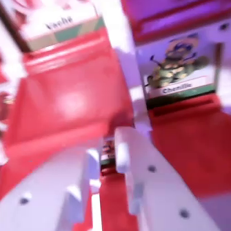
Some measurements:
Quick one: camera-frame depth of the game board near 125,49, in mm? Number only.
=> 66
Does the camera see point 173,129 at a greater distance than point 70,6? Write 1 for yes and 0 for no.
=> 1
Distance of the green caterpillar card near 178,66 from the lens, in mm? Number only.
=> 83
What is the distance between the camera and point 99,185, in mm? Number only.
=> 124
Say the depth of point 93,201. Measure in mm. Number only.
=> 145
